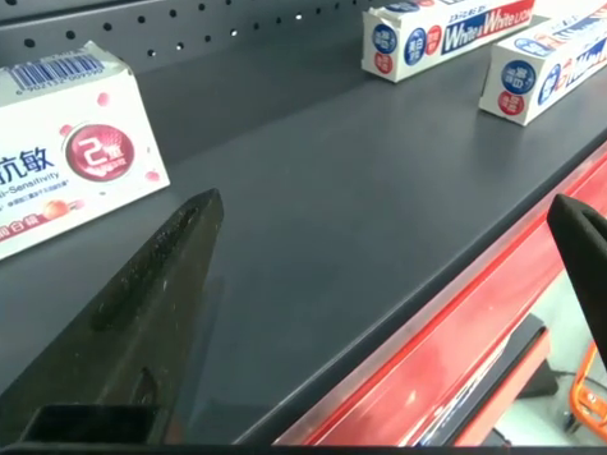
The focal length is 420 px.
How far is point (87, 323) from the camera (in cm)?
7.8
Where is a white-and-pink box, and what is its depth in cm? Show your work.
Position in the image: (32, 147)
Endpoints: (3, 68), (58, 234)
Size in the image = √((58 - 3)² + (234 - 68)²) = 175 px
Physical size ≈ 8.1 cm
Depth = focal length · physical size / size in the image = 420 · 8.1 / 175 = 19.4 cm
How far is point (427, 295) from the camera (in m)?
0.181
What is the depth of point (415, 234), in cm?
20.6
